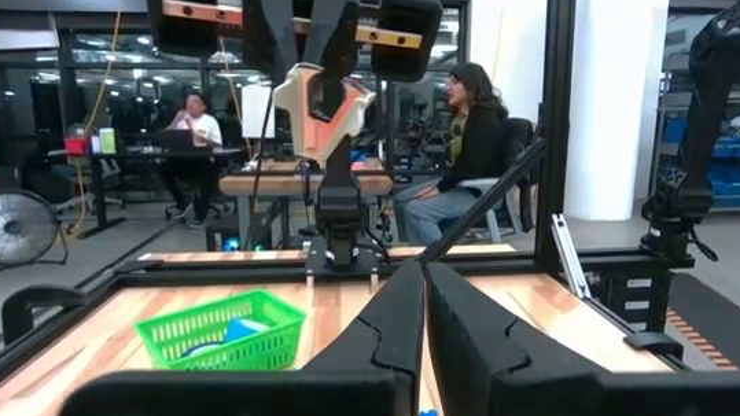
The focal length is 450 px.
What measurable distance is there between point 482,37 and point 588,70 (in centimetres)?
124.7

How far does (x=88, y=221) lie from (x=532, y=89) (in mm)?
4882

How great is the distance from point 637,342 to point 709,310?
261.3 centimetres

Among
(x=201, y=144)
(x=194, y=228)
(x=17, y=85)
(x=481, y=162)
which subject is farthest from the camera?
(x=17, y=85)

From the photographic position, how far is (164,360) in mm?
432

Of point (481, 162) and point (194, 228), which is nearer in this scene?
point (481, 162)

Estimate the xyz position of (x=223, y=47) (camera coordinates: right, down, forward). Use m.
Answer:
(-0.100, -0.110, 0.304)

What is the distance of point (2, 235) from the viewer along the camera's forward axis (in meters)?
3.170

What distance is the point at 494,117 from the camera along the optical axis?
2.385m

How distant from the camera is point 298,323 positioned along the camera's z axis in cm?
49.0

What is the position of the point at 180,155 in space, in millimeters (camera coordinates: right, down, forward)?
(-1582, -437, 3754)

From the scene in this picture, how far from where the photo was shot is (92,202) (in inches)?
181.92

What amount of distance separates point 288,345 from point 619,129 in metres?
4.517

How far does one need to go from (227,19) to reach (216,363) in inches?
12.62

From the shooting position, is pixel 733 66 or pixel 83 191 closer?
pixel 733 66

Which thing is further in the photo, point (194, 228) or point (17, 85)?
point (17, 85)

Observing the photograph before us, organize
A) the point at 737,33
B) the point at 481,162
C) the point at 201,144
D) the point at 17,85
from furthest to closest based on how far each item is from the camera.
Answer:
the point at 17,85, the point at 201,144, the point at 481,162, the point at 737,33

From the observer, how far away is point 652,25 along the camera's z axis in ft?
13.192

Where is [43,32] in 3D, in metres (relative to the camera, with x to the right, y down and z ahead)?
(-3.473, -1.870, 4.774)

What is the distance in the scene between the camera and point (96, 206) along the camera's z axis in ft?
13.972

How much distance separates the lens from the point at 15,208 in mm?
3227

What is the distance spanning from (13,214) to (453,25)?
4.483m

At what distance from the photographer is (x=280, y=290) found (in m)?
0.721
